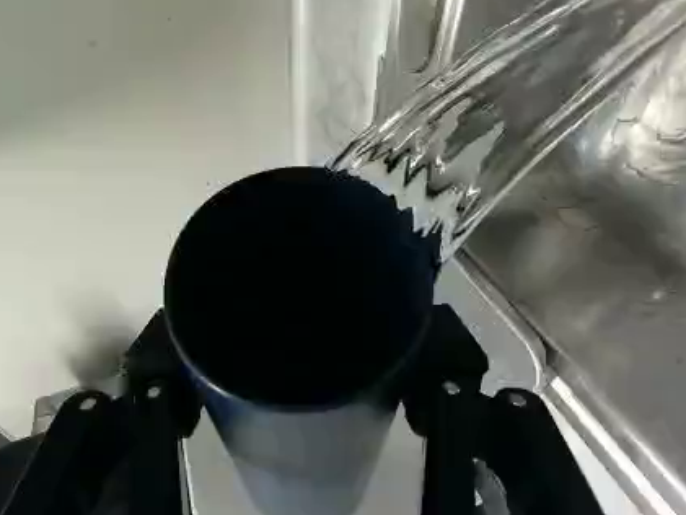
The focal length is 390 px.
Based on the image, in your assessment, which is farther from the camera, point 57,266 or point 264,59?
point 57,266

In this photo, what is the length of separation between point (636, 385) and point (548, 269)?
0.101 m

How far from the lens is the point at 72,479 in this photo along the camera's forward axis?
9.9 cm

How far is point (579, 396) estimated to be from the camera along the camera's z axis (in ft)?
1.121

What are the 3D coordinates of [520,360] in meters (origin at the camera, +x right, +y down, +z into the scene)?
(0.162, 0.094, 0.389)

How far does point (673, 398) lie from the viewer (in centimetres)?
29.8

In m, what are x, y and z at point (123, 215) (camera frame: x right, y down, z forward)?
(-0.290, -0.054, 0.480)

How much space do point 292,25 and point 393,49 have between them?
4.49 inches

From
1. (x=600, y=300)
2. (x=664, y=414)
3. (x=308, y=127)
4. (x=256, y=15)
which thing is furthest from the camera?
(x=308, y=127)

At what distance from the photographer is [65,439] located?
0.104 meters

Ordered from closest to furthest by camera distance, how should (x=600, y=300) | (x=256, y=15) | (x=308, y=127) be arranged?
1. (x=600, y=300)
2. (x=256, y=15)
3. (x=308, y=127)

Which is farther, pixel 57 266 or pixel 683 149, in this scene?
pixel 57 266

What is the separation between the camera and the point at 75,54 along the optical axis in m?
0.338

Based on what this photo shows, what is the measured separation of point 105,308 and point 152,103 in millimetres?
344

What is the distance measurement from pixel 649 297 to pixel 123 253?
59.0cm

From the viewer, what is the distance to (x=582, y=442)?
36.9cm

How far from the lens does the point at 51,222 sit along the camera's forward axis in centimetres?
44.3

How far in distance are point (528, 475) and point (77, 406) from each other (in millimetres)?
130

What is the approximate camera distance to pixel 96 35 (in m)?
0.335

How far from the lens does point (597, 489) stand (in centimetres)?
38.0

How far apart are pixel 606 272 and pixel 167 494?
38.8cm

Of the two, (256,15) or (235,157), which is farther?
(235,157)

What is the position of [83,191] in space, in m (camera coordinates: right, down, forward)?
(-0.315, -0.079, 0.435)
